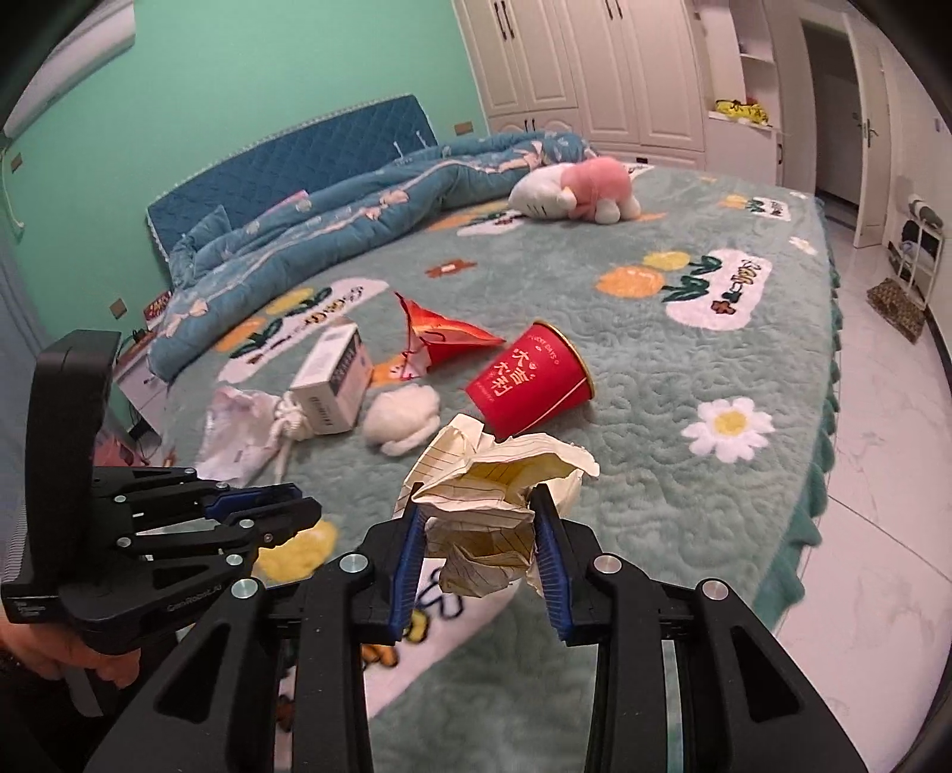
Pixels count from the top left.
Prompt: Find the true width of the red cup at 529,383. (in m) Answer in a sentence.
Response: The breadth of the red cup at 529,383 is about 0.081 metres.

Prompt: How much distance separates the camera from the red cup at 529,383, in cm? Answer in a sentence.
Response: From where the picture was taken, the red cup at 529,383 is about 25.7 centimetres away.

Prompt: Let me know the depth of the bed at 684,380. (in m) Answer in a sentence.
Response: The camera is separated from the bed at 684,380 by 0.280 metres.

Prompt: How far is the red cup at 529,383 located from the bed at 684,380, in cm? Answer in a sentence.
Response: The 3D distance between the red cup at 529,383 and the bed at 684,380 comes to 14.4 centimetres.

